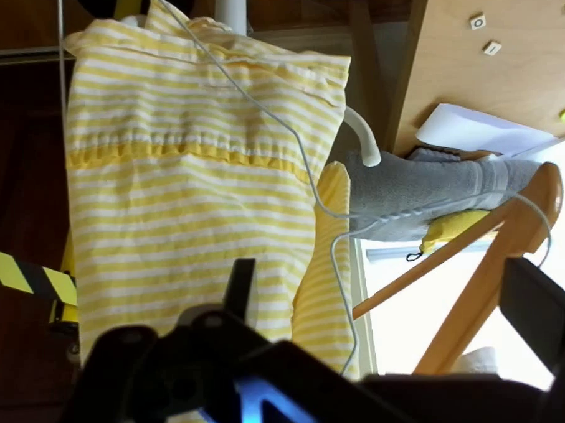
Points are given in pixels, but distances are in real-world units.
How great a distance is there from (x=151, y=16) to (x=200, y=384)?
0.649 feet

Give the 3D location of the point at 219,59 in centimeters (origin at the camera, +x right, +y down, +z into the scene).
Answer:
(-3.4, -8.2, 24.9)

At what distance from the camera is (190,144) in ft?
0.727

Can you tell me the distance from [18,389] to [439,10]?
3.704 ft

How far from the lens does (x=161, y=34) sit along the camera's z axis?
24.1cm

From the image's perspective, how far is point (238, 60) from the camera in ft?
0.823

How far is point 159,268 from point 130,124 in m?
0.071

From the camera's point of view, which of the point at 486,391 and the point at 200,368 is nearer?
the point at 486,391

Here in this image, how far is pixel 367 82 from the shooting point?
1.246m

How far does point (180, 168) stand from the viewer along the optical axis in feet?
0.707

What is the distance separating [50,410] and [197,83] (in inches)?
40.81

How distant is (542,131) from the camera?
2.743 ft

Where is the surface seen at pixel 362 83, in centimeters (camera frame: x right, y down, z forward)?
(21.8, -35.0, 125.0)

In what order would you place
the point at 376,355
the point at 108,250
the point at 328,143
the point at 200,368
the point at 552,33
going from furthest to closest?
the point at 376,355
the point at 552,33
the point at 328,143
the point at 108,250
the point at 200,368

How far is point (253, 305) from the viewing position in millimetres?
143

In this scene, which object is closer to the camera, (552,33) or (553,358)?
(553,358)

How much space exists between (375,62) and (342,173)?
3.429 feet

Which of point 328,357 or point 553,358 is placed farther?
point 328,357

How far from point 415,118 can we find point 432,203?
172 mm

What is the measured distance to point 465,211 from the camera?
2.897ft

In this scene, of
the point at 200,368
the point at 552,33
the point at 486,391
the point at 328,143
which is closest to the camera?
the point at 486,391

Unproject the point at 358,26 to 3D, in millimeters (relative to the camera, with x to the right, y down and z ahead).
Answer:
(227, -554, 1370)

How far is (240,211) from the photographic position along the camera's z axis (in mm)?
220
